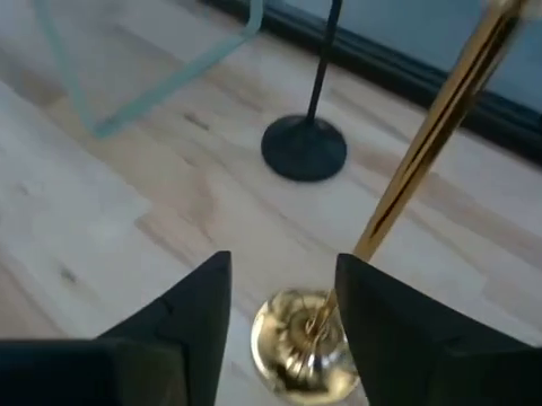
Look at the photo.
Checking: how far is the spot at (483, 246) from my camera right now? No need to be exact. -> 26 centimeters
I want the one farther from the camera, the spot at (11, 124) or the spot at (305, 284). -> The spot at (11, 124)
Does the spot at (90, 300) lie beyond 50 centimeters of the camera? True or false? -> False
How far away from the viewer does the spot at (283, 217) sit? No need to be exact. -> 26 centimeters
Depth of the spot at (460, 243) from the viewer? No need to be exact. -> 26 centimeters
